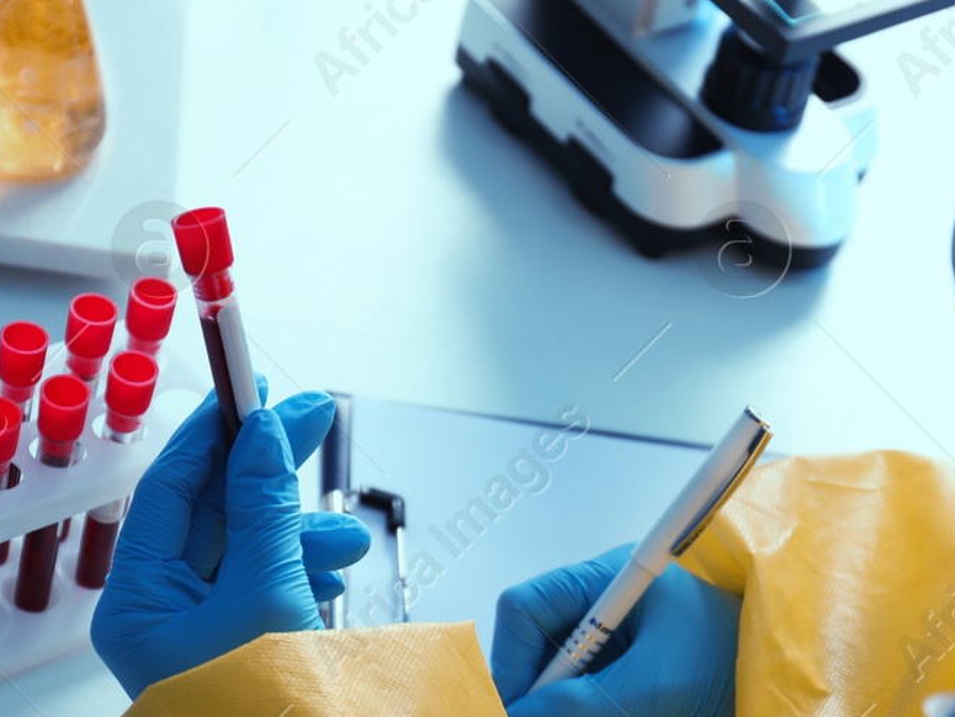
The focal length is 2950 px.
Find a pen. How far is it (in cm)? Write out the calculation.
Pixel: (661, 545)
Edge pixels: (539, 690), (765, 420)
Apparent size = sqrt((765 - 539)**2 + (690 - 420)**2) = 352 px
True size ~ 12.3 cm
Depth = focal length * true size / apparent size = 2950 * 12.3 / 352 = 103.1 cm
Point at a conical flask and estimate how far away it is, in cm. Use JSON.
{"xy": [26, 48], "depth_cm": 120.0}
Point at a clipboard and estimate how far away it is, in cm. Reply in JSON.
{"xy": [574, 518], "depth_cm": 115.9}
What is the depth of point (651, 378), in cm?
126.2
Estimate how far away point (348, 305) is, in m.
1.248
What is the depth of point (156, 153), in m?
1.260
